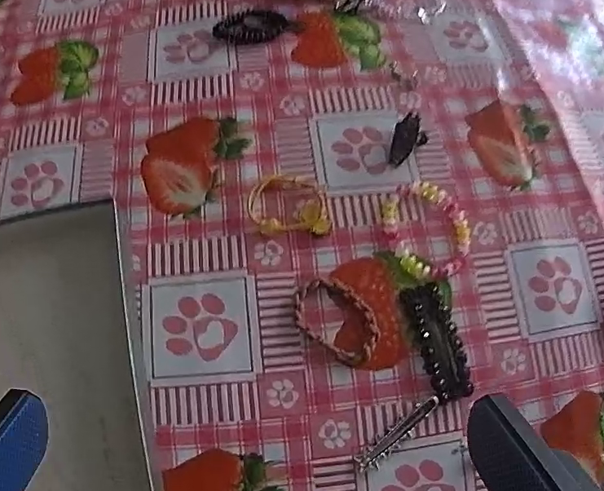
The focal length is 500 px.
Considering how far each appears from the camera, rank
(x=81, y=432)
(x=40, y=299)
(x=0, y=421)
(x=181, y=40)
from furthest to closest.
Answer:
(x=181, y=40), (x=40, y=299), (x=81, y=432), (x=0, y=421)

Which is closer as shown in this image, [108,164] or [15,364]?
[15,364]

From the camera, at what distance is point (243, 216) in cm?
34.6

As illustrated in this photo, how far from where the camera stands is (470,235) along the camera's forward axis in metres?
0.348

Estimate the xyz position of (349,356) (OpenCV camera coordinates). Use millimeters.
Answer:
(30, 68, 307)

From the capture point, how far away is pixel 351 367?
12.20 inches

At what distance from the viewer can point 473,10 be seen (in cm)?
44.4

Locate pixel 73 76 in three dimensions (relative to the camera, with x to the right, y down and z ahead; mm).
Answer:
(-199, -151, 394)

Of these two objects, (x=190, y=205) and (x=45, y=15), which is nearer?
(x=190, y=205)

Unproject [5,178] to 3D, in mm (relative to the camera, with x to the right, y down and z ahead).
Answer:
(-239, -56, 354)

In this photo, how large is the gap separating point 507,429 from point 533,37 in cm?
46.2

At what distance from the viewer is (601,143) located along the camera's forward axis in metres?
0.390

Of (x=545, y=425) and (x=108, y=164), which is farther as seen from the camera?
(x=108, y=164)

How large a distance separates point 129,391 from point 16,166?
209 millimetres

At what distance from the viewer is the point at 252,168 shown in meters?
0.362

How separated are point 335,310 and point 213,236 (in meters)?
0.096

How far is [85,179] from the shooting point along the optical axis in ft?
1.165

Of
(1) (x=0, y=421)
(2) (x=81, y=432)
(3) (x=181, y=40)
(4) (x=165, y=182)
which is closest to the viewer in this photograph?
(1) (x=0, y=421)

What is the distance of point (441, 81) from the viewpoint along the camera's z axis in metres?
0.405

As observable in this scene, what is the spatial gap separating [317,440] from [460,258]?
156 mm

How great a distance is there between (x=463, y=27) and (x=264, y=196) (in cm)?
26.5

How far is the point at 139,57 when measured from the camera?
1.323 ft

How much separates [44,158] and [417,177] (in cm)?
29.2
